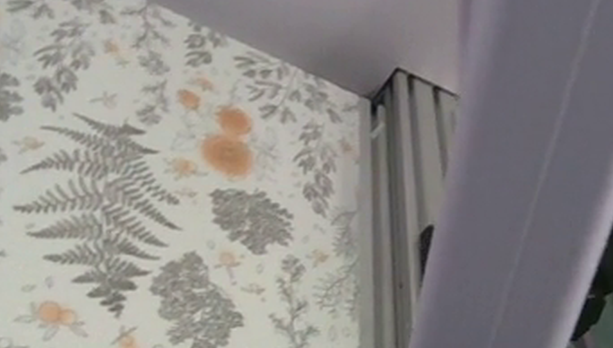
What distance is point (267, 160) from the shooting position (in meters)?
0.592

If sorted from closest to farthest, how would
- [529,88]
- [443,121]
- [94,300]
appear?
[529,88], [94,300], [443,121]

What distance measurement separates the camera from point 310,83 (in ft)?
2.268

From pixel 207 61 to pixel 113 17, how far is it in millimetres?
81

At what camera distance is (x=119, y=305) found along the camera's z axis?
448 mm

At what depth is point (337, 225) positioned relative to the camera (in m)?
0.582

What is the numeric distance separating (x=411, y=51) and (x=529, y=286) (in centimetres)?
71.3

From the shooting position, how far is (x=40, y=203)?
47.0 centimetres

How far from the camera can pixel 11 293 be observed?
423 millimetres

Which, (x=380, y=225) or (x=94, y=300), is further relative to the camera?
(x=380, y=225)

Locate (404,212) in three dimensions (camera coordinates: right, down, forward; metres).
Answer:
(0.080, 0.031, 0.626)

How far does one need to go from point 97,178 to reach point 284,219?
0.133 meters

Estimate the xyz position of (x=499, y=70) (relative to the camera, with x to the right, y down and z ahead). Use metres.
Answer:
(0.013, -0.007, 0.052)

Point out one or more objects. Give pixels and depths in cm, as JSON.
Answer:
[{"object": "case", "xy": [554, 139], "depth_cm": 5.2}]

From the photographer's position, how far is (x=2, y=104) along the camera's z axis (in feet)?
1.666

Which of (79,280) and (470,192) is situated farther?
(79,280)

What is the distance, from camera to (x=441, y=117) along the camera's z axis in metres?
0.749

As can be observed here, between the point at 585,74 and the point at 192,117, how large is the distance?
0.548 m
